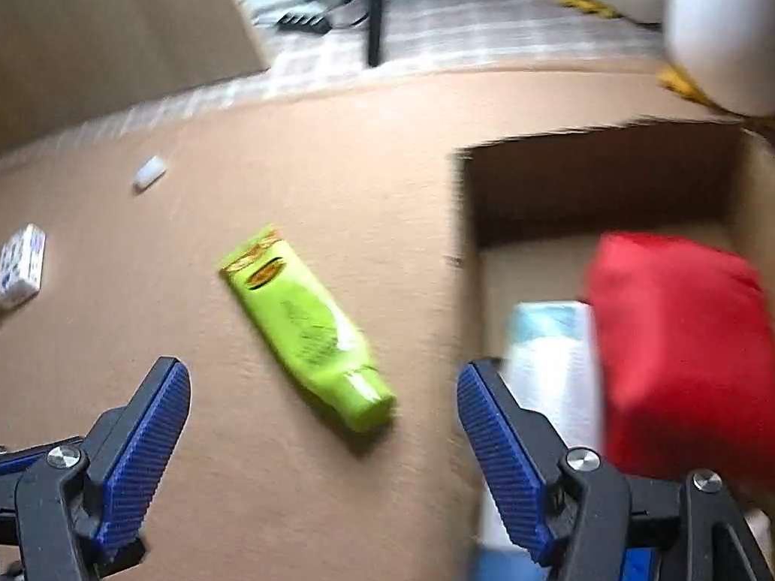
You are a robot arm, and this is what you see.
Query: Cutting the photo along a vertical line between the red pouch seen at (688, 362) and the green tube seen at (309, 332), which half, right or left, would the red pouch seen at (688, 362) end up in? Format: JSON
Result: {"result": "right"}
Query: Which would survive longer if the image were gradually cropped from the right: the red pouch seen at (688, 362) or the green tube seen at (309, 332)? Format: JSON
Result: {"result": "the green tube"}
